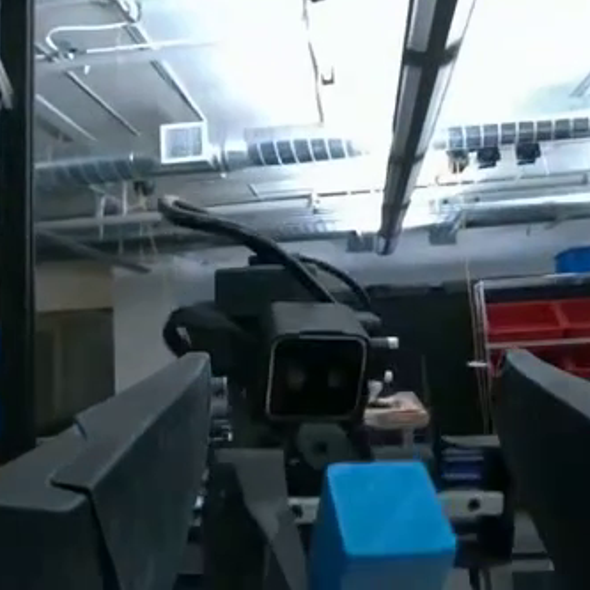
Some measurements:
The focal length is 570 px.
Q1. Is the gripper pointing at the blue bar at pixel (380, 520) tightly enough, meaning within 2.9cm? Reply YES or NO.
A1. NO

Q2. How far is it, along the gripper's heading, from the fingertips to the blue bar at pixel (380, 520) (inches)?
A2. About 0.9in, forward only.

